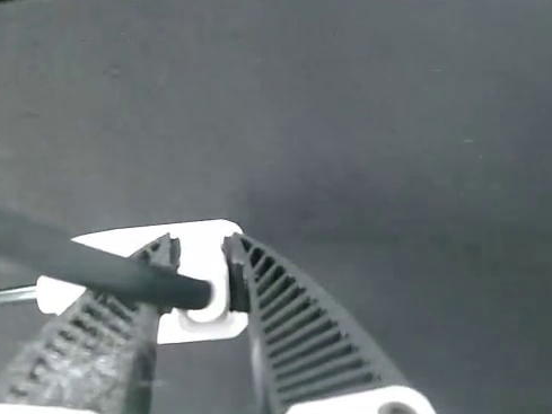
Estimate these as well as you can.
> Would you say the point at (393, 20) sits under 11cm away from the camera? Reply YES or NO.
NO
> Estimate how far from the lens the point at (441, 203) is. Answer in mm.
Somewhere near 216mm.
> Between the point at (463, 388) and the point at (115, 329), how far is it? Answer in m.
About 0.143m, straight-line.
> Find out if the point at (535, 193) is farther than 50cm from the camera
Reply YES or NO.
NO
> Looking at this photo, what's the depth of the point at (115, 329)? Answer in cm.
Looks like 9.5cm.
